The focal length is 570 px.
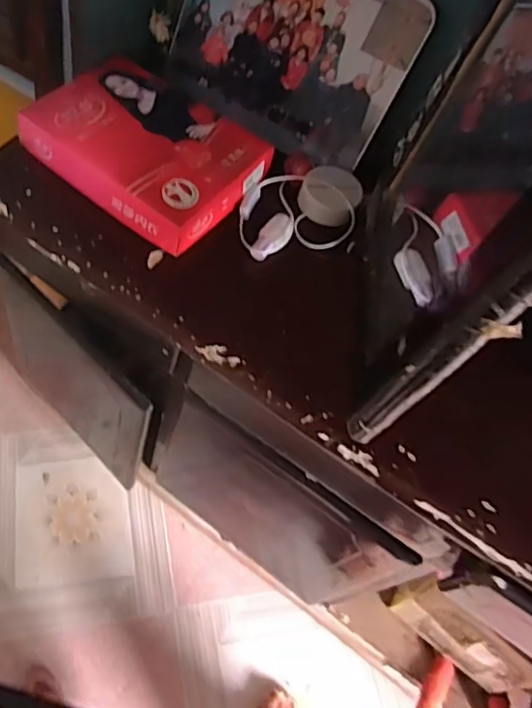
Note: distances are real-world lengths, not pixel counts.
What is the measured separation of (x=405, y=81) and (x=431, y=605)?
1.003 meters

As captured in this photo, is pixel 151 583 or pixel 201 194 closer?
pixel 201 194

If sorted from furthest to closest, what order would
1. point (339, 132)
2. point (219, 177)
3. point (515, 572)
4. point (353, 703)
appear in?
point (353, 703), point (339, 132), point (219, 177), point (515, 572)

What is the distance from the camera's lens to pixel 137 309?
31.07 inches

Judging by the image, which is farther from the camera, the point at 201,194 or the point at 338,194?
the point at 338,194

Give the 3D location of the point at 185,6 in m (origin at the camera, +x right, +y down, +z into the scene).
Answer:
(-0.139, -0.628, 0.919)

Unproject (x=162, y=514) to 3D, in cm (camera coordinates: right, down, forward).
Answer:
(-26.7, 37.4, 146.1)

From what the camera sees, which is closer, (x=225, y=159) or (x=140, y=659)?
(x=225, y=159)

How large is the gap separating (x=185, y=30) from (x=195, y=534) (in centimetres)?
113.0

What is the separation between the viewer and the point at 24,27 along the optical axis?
1180 millimetres

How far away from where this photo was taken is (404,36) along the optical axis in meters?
0.829

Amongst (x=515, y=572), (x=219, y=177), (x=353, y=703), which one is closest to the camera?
(x=515, y=572)

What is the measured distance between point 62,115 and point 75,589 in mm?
1043

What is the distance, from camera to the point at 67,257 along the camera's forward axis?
31.22 inches

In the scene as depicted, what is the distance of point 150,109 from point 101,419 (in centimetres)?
91.1

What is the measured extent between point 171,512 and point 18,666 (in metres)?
0.444

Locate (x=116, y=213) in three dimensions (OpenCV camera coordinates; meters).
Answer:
(-0.226, -0.213, 0.809)

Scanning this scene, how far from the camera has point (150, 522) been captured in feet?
4.748

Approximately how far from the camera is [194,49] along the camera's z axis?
0.947m

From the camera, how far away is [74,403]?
58.44 inches

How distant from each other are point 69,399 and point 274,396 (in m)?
0.878

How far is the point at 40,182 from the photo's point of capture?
825mm

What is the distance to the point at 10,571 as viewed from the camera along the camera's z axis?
1.316 meters
